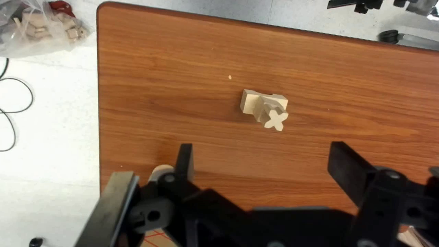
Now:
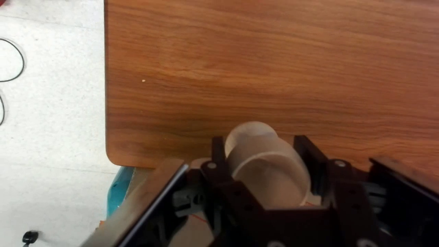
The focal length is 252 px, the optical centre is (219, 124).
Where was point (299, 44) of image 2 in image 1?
[210, 147]
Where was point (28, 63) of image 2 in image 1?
[36, 98]
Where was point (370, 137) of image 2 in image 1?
[260, 194]
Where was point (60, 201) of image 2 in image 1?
[62, 212]
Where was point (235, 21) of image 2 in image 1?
[171, 137]
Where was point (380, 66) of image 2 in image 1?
[259, 157]
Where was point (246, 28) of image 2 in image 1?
[178, 140]
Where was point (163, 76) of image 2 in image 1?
[133, 164]
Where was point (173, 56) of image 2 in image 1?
[138, 154]
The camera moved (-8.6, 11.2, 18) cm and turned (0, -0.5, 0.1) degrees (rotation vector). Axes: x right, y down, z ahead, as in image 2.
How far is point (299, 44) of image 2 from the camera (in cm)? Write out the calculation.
In image 1: (210, 147)
Lens distortion: small
With the camera's turn undone = (210, 147) rotated by (0, 0.5, -0.1) degrees = (212, 147)
Disparity in y = 147 - 44 = 103 px
Pixels from centre = 147 - 124 = 23 px
Depth = (focal length × move down - pixels from centre × move ahead) / disparity = (252 × 11.2 - 23 × 18) / 103 = (2822.4 - 414) / 103 = 2408.4 / 103 = 23.4 cm
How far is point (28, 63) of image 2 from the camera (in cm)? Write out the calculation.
In image 1: (36, 98)
Lens distortion: small
With the camera's turn undone = (36, 98) rotated by (0, 0.5, -0.1) degrees = (39, 98)
Disparity in y = 98 - 63 = 35 px
Pixels from centre = 98 - 124 = -26 px
Depth = (focal length × move down - pixels from centre × move ahead) / disparity = (252 × 11.2 - (-26) × 18) / 35 = (2822.4 - (-468)) / 35 = 3290.4 / 35 = 94.0 cm
